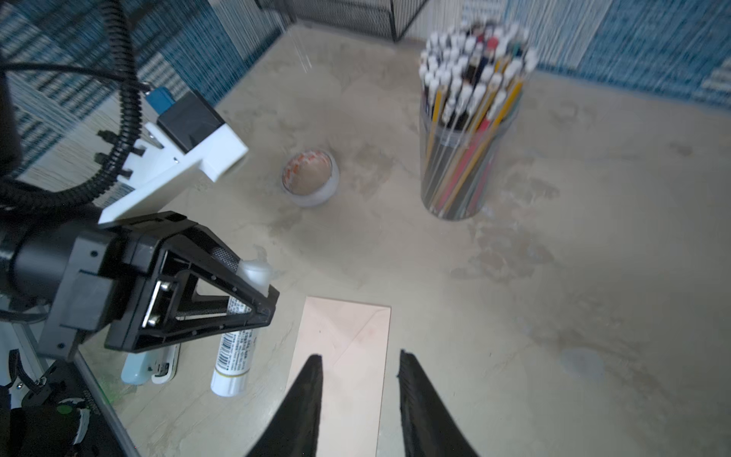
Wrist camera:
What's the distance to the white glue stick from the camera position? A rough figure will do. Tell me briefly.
About 18 cm.
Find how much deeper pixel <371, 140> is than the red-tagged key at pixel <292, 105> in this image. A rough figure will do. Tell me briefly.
I don't see a red-tagged key.
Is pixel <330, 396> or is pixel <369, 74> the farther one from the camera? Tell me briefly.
Pixel <369, 74> is deeper.
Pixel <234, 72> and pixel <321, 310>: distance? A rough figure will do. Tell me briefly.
About 59 cm.
